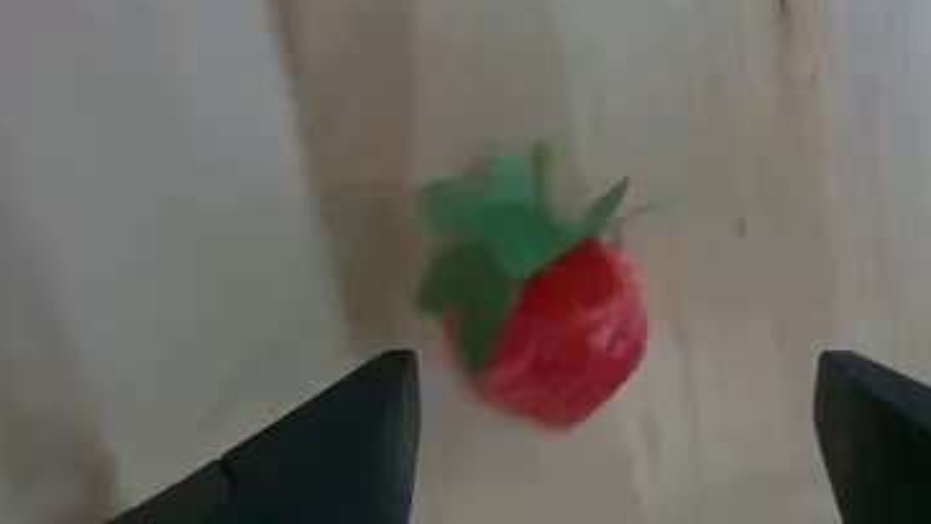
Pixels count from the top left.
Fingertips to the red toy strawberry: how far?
2.1 centimetres.
